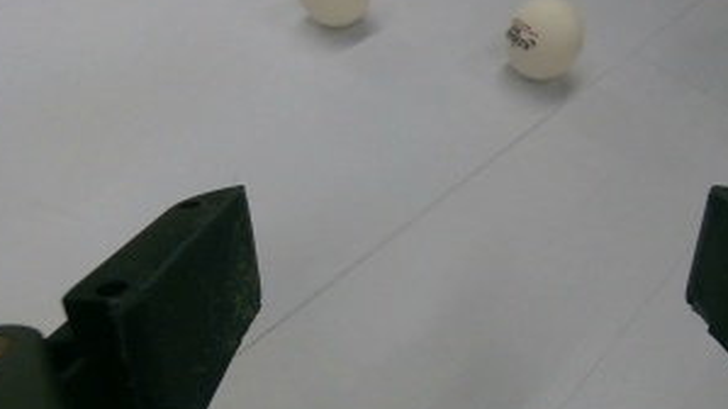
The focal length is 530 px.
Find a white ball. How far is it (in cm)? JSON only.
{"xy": [546, 30], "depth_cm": 25.1}
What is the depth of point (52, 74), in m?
0.257
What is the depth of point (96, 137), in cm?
23.5
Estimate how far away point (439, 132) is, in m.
0.252
